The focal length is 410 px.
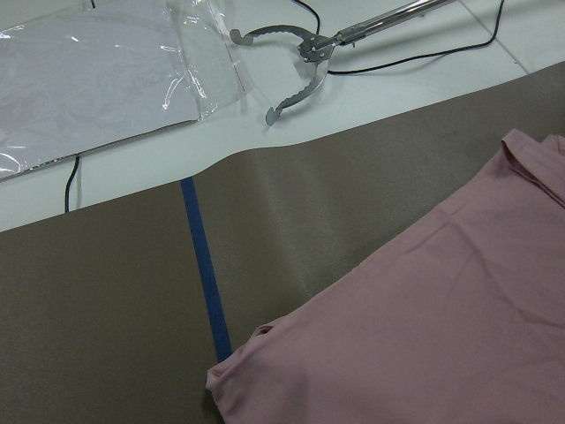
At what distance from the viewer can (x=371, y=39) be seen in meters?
0.55

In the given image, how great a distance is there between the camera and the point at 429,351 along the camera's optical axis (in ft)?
0.81

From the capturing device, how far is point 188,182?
1.070 feet

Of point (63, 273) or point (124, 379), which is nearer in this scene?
point (124, 379)

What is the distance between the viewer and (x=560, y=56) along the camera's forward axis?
506 millimetres

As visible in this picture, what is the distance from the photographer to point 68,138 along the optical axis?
0.50 metres

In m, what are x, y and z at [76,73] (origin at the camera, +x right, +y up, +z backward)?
(-0.283, 0.193, -0.562)

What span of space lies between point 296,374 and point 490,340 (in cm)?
11.8

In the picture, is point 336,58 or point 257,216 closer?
point 257,216

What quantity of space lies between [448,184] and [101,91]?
1.490 feet

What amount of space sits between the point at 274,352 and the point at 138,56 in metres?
0.48

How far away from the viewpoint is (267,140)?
479 mm

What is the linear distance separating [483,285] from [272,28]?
45.1 cm

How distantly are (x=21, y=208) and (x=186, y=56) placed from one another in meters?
0.28

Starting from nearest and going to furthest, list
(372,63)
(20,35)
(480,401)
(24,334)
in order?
1. (480,401)
2. (24,334)
3. (372,63)
4. (20,35)

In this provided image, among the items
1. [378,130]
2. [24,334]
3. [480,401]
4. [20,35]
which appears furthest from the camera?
[20,35]

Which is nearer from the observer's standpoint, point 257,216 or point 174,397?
point 174,397

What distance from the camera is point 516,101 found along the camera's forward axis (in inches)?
13.34

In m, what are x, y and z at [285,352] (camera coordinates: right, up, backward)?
(0.002, -0.085, -0.253)

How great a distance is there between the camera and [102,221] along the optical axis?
1.034ft

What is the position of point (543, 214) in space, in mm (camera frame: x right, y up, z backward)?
(181, 0, -285)

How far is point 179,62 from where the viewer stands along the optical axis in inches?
21.98

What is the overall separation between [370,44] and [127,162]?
348 millimetres
